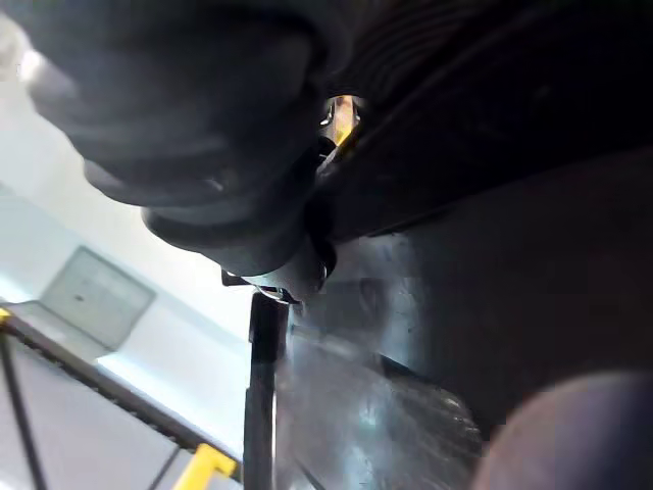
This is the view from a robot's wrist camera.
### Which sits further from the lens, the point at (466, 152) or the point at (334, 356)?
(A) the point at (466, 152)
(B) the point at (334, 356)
(B)

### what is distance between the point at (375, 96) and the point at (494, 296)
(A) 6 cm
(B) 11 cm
(A)

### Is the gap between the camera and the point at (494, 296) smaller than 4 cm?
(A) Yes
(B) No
(B)

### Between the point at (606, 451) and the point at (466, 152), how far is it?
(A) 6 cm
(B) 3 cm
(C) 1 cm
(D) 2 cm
(A)

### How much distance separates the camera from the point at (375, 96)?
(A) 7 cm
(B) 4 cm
(A)

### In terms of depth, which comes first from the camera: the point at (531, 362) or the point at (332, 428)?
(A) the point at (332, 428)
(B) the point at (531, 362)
(B)

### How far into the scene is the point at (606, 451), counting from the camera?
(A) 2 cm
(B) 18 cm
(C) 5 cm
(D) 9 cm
(C)

